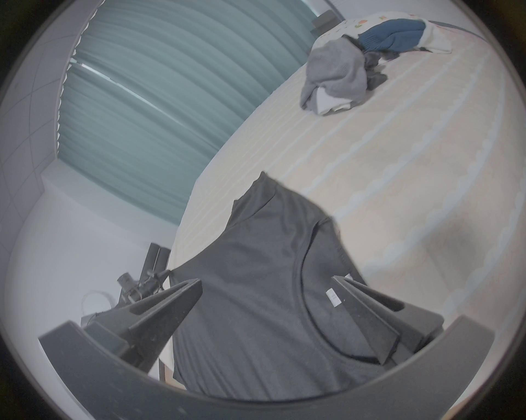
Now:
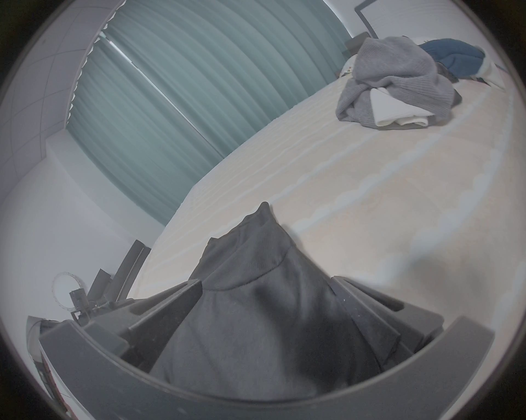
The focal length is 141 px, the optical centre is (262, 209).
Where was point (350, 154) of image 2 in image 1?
[305, 135]
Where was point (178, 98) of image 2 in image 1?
[165, 103]
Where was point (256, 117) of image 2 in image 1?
[242, 108]
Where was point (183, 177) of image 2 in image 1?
[184, 174]
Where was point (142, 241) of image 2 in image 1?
[157, 242]
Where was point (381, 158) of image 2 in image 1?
[319, 135]
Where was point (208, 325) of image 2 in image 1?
[244, 237]
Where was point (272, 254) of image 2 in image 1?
[269, 192]
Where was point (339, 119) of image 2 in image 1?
[303, 109]
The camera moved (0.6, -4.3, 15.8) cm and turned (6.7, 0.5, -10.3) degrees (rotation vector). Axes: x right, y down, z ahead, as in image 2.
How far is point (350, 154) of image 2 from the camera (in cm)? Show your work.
In image 1: (305, 135)
Lens distortion: too large to triangulate
Depth by eye ≈ 16.7 cm
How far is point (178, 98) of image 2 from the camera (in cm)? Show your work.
In image 1: (165, 103)
Lens distortion: too large to triangulate
Depth by eye ≈ 98.0 cm
